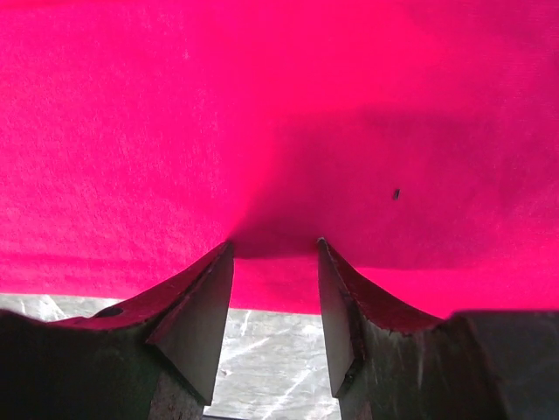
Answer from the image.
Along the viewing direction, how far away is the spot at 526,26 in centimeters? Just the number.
9.4
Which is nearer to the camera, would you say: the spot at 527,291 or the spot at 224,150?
spot at 224,150
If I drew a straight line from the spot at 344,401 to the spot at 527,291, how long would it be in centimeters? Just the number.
11.9
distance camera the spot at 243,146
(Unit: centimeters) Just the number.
12.4
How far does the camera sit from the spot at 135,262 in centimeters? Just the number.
16.3
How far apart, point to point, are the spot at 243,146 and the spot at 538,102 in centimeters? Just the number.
9.7
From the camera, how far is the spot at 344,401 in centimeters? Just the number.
8.0
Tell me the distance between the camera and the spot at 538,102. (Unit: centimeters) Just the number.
10.6
